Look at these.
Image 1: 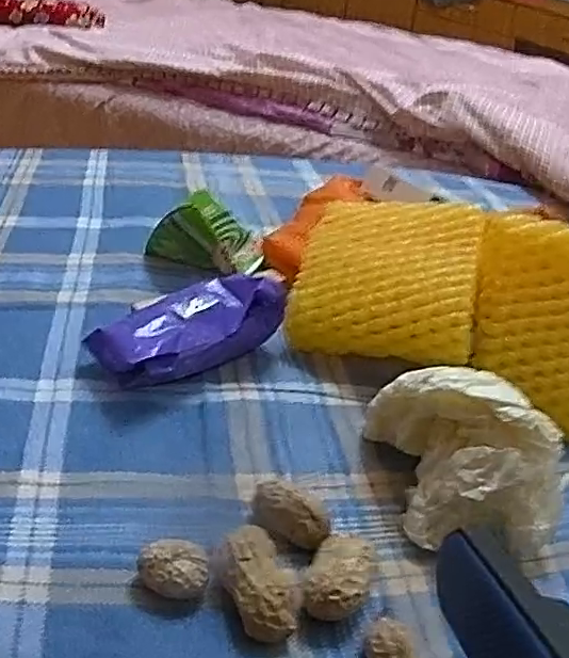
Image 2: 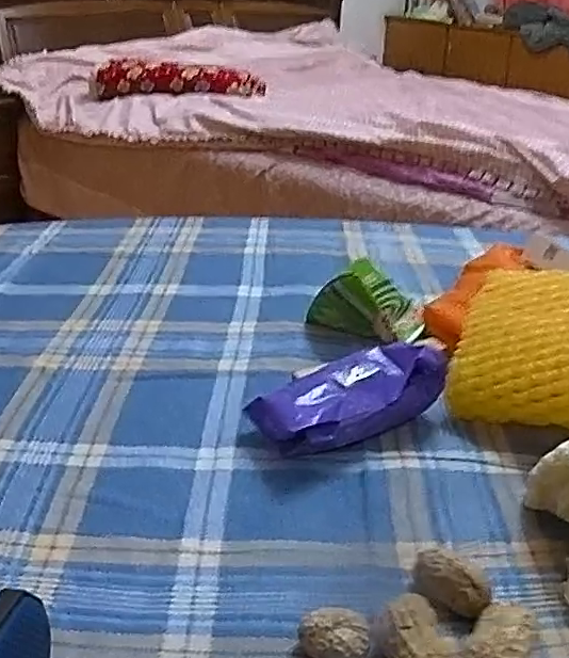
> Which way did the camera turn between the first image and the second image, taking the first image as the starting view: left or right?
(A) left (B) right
(A) left
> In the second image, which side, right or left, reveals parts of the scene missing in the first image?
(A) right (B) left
(B) left
